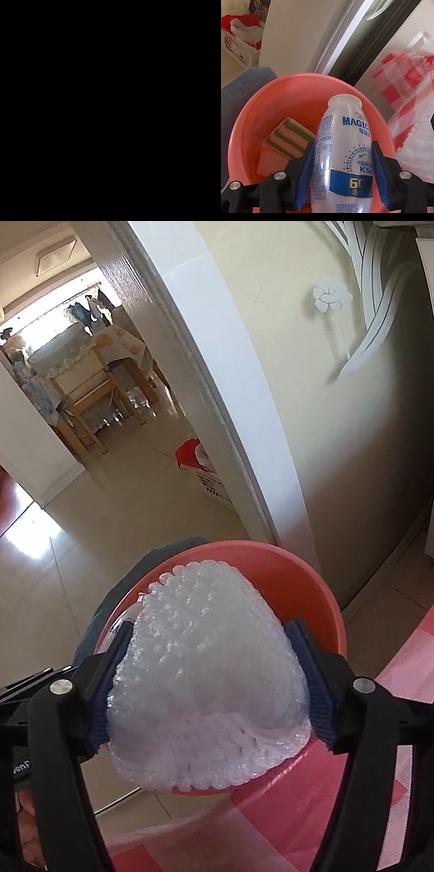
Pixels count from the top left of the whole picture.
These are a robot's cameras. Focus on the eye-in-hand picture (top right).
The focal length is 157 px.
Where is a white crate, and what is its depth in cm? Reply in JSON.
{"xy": [239, 44], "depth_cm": 64.7}
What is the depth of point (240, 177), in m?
0.102
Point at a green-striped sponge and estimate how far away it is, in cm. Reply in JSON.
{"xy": [287, 138], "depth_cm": 28.8}
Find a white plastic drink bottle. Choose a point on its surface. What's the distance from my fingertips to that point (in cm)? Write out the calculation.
Where the fingertips would meet: pixel (344, 146), depth ~ 13.1 cm
White plastic drink bottle: pixel (341, 162), depth ~ 8.8 cm
Ahead = object depth - fingertip depth = 8.8 - 13.1 = -4.3 cm
Right of the fingertips ~ -0.2 cm
Down from the fingertips ~ -0.2 cm
Straight-line distance = sqrt(ahead**2 + right**2 + down**2) = sqrt((-4.3)**2 + (-0.2)**2 + (-0.2)**2) = 4.3 cm
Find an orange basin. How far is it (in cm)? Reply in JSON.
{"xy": [272, 105], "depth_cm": 20.9}
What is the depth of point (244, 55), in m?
0.671
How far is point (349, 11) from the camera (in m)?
0.209
